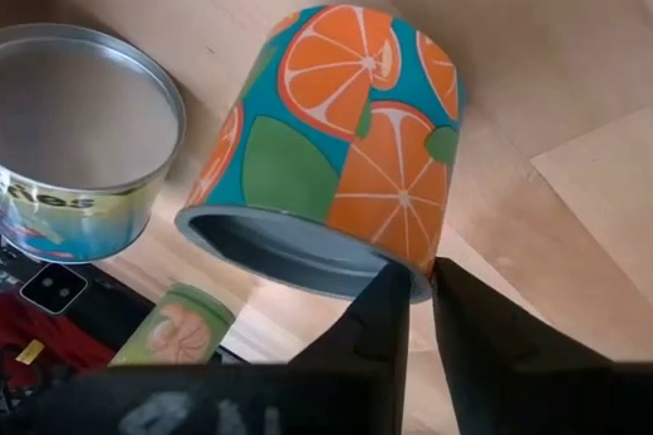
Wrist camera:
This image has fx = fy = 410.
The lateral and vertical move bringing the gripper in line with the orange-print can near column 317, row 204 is 0.024 metres left and 0.029 metres up.
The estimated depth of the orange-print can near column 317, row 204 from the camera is 0.078 metres.
